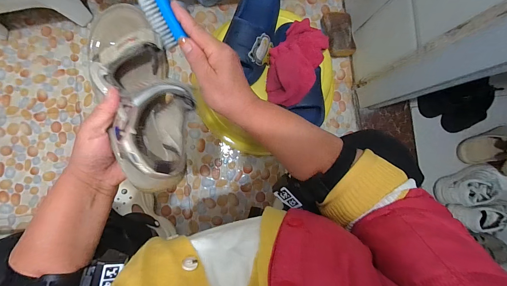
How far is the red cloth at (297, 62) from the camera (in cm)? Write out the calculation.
Edges: (308, 18), (275, 104)
Real size: about 21.4 cm
Apparent size = sqrt((308 - 275)^2 + (104 - 18)^2) = 92 px
Focal length: about 250 px
Depth = focal length * real size / apparent size = 250 * 21.4 / 92 = 58.2 cm
